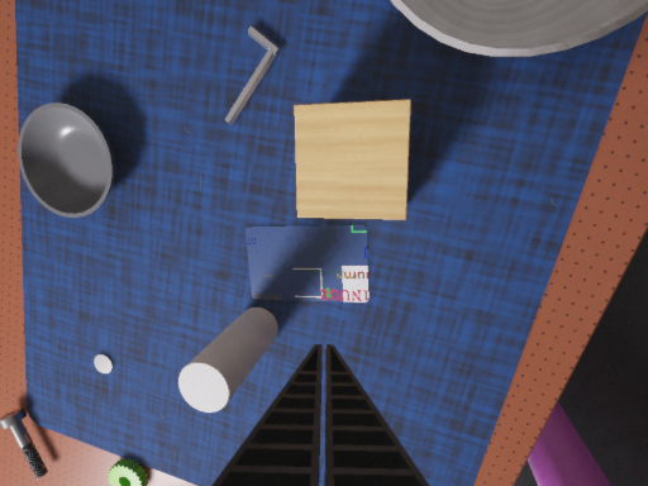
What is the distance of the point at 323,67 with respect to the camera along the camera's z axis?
22.2cm

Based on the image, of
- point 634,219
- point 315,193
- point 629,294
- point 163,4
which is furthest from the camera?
point 629,294

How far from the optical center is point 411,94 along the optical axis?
215 mm

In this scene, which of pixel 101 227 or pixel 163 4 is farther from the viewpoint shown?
pixel 101 227

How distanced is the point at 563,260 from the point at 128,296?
31.3 cm

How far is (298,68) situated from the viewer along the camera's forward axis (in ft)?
0.74

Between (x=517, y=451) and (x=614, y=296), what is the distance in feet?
2.09

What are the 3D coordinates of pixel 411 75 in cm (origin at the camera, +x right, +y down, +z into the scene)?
(5.2, -9.9, 21.3)

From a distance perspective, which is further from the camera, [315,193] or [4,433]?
[4,433]

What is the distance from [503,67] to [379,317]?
16.8 centimetres

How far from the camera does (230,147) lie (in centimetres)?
24.6

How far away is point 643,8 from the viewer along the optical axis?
14.1cm

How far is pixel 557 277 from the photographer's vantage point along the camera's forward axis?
220 mm

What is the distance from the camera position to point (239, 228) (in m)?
0.26

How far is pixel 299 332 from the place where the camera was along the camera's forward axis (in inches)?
10.42

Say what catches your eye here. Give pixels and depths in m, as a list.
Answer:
- gear (127, 473): 0.323 m
- card (309, 262): 0.251 m
- bowl (66, 160): 0.272 m
- block (352, 160): 0.176 m
- hex key (257, 74): 0.226 m
- coin (104, 363): 0.309 m

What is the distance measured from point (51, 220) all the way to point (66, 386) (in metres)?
0.15

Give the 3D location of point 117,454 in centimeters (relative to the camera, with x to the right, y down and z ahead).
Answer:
(-19.0, 19.5, 33.2)
